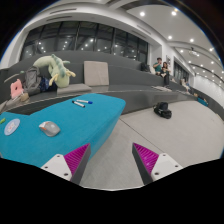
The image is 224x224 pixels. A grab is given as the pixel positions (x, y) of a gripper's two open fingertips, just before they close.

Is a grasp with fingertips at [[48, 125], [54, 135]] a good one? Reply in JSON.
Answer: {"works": false, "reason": "slips"}

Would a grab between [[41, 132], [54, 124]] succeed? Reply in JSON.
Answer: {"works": true}

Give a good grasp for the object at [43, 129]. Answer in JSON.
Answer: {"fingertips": [[46, 136], [59, 126]]}

